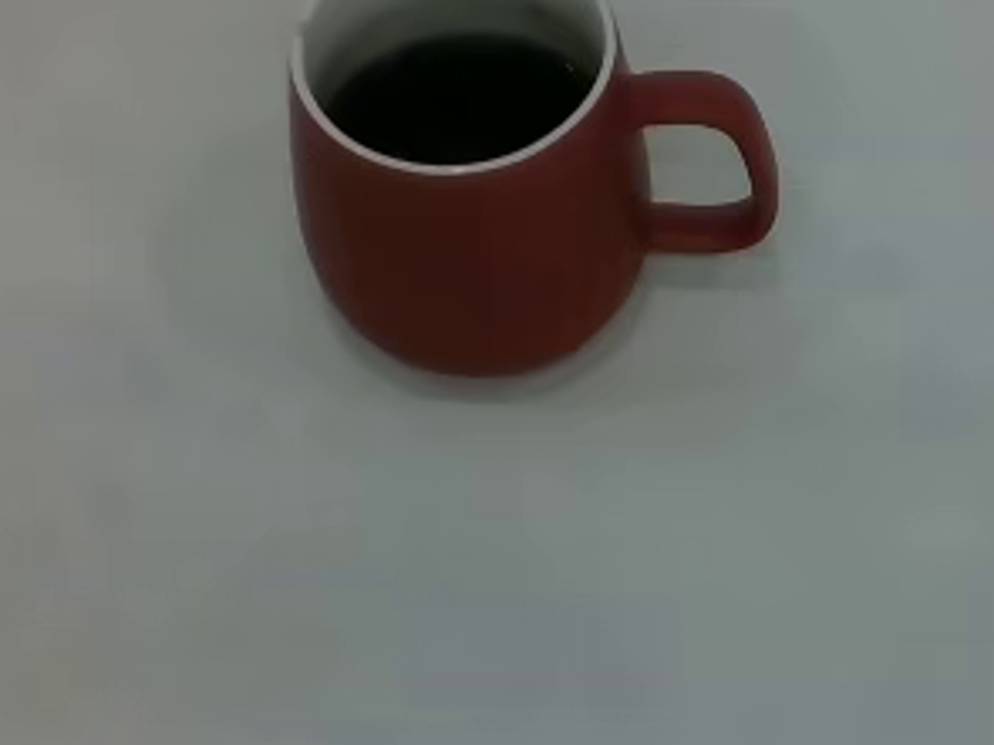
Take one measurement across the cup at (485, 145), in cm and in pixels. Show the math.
True size: about 9.9 cm
Edge pixels: (308, 252), (626, 60)
Size in pixels = sqrt((626 - 308)^2 + (252 - 60)^2) = 371 px
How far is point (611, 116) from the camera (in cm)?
50.1
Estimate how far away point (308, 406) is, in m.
0.552
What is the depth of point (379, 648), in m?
0.518
